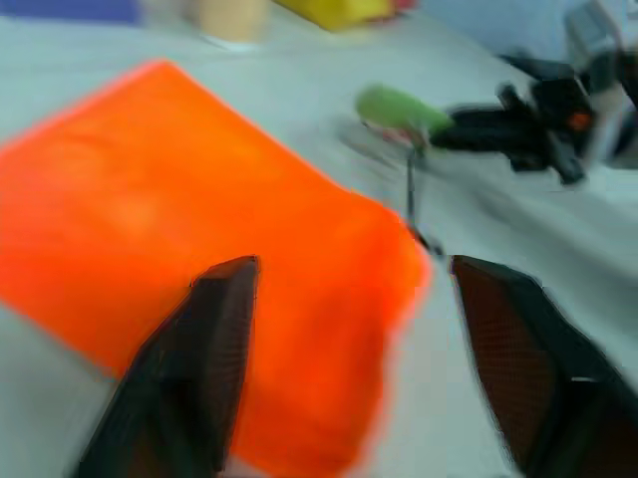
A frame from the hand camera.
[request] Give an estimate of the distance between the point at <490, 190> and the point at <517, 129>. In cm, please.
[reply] 6.8
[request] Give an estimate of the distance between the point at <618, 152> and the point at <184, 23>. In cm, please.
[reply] 37.3
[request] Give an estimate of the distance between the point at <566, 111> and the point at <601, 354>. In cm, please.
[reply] 23.1
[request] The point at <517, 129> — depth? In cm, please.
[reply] 25.9
